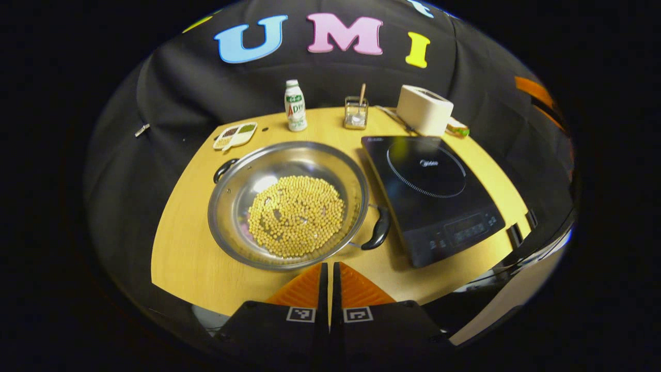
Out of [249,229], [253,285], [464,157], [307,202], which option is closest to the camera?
[253,285]

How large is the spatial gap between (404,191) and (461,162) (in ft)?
0.718

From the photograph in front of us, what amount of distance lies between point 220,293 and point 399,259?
1.050 feet

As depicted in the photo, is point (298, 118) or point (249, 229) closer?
point (249, 229)

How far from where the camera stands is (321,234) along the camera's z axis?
0.869 feet

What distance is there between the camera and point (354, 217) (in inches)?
9.42

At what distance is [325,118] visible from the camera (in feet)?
1.951

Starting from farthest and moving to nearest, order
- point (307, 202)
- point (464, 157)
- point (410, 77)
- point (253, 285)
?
point (410, 77)
point (464, 157)
point (307, 202)
point (253, 285)

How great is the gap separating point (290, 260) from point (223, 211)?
14.6 centimetres

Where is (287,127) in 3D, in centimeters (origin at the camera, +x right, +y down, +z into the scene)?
(-15.2, -25.3, 55.2)

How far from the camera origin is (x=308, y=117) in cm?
60.7

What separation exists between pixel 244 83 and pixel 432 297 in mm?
971

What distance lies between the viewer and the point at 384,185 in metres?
0.288

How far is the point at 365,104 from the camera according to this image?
1.566 feet

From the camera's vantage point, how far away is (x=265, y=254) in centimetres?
23.4

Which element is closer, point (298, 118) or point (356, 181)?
point (356, 181)

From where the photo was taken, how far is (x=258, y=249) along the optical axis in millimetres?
239

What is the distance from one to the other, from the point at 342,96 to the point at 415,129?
1.320ft

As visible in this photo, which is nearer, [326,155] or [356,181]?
[356,181]

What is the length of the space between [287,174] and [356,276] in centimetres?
27.4

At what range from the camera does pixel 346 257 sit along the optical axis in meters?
0.244

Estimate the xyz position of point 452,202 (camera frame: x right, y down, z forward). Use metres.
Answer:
(0.228, 0.029, 0.246)

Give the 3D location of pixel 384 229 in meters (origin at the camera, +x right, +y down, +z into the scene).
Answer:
(0.068, 0.056, 0.189)
